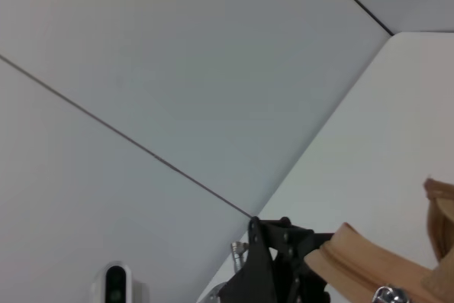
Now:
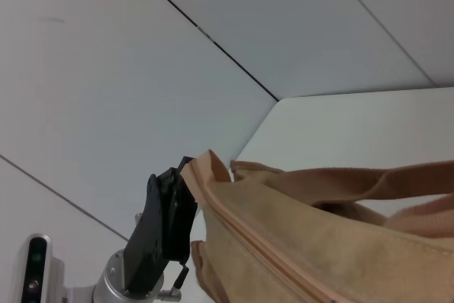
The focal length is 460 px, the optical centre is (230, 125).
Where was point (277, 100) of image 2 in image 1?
[391, 34]
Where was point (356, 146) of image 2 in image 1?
out of view
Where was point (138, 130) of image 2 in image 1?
[226, 76]
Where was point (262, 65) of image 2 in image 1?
out of view
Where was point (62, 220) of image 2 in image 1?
[149, 175]
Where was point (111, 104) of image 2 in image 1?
[195, 47]
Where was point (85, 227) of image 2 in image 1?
[172, 183]
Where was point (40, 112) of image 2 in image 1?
[119, 58]
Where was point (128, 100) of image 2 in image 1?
[215, 40]
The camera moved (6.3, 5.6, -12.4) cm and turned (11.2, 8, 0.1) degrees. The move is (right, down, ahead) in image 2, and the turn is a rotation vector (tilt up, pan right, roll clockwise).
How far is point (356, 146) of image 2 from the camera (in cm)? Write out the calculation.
Same point in image 1: out of view, so can't triangulate
Depth by eye ≈ 64.4 cm
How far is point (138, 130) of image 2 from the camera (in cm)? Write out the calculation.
Same point in image 1: (226, 76)
Lens distortion: small
Corrected for the turn = (226, 76) rotated by (-11.2, -8, -0.1) degrees = (161, 166)
Parallax in y = 166 - 130 = 36 px
Pixels from centre = 166 - 125 = 41 px
Depth = (focal length * move down - pixels from centre * move ahead) / parallax = (460 * 5.6 - 41 * (-12.4)) / 36 = (2576 - (-508.4)) / 36 = 3084.4 / 36 = 85.7 cm
